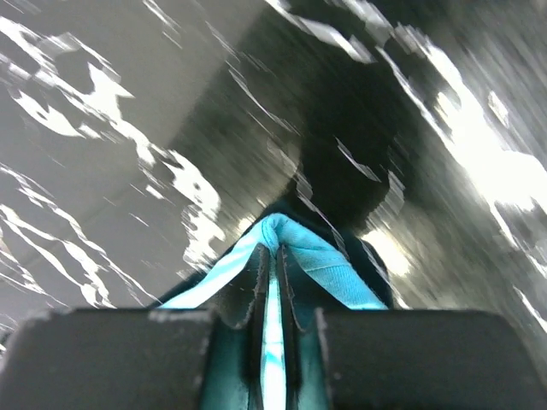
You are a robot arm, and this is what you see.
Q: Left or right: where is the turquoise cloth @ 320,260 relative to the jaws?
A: right
